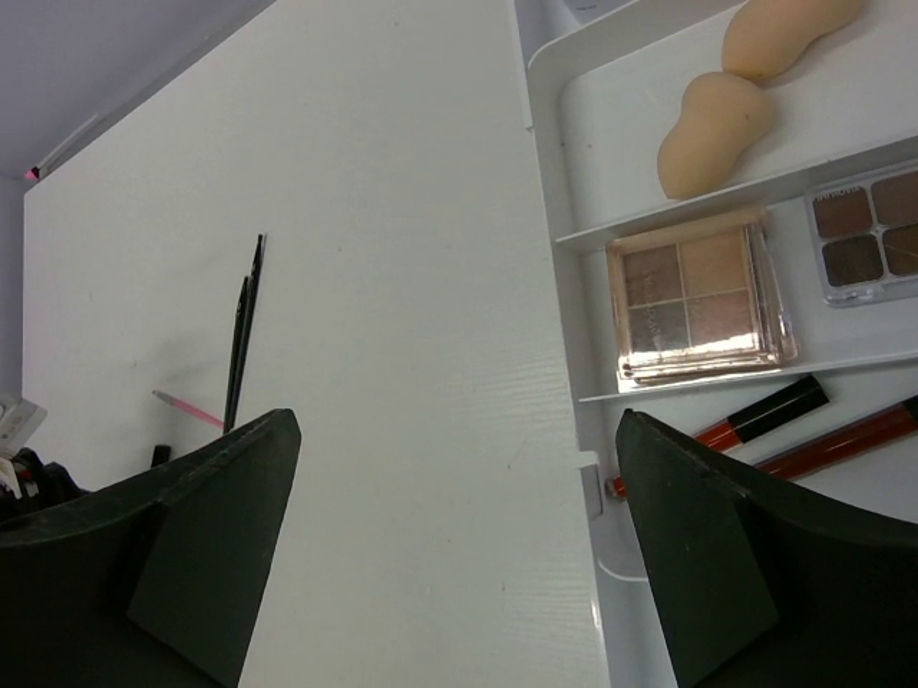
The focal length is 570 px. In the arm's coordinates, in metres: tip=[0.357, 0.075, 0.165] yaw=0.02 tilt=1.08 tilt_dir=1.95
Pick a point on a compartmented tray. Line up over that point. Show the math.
Compartmented tray: at (610, 131)
Where the gripper would land: (638, 413)
Error right in the image: about -0.007 m
Error up in the image: about 0.150 m
Image right, in the arm's axes = (cos(yaw), sin(yaw)) = (cos(0.02), sin(0.02)) = (1.000, 0.020)
Image up, in the arm's axes = (-sin(yaw), cos(yaw)) = (-0.020, 1.000)
Move = error right * image right + error up * image up = -0.007 * (1.000, 0.020) + 0.150 * (-0.020, 1.000) = (-0.010, 0.150) m
New position = tip + move = (0.357, 0.075) + (-0.010, 0.150) = (0.347, 0.225) m
Length of the move = sqrt((-0.010)^2 + 0.150^2) = 0.150 m
Lined up before the move (within 0.02 m)? 0.150 >= 0.02, so no
